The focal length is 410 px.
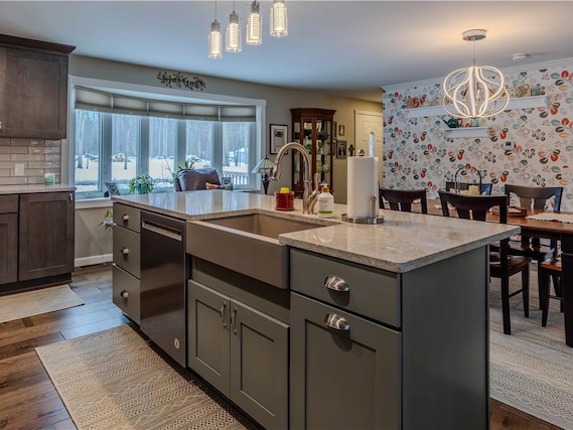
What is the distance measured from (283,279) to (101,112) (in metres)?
4.33

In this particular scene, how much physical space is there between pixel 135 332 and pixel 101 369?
0.51 metres

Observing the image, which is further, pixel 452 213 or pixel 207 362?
pixel 452 213

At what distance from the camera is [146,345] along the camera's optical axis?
2.63 m

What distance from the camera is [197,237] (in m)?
1.98

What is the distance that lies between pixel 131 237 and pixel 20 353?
96cm

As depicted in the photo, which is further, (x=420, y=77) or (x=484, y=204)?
(x=420, y=77)

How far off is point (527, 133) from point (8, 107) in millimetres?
5528

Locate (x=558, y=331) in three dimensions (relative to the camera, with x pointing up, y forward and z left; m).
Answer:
(-0.80, 2.89, -1.87)

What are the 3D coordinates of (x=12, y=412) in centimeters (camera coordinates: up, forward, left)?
(-93, 190, 129)

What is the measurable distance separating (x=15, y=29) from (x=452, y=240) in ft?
13.2

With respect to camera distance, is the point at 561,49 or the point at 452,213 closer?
the point at 452,213

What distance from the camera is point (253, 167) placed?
6296mm

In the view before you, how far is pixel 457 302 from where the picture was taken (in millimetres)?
1445

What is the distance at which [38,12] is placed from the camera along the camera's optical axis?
123 inches

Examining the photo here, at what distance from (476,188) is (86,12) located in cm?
350

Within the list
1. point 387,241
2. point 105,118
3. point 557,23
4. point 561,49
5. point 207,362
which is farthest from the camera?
point 105,118

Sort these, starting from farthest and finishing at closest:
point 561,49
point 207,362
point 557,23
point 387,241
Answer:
point 561,49, point 557,23, point 207,362, point 387,241

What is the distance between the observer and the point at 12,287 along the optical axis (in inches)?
143

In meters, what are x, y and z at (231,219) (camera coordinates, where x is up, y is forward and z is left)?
(-0.02, 2.28, 0.31)

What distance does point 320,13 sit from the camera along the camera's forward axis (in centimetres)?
316

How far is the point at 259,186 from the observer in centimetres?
627

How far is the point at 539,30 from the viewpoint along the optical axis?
142 inches
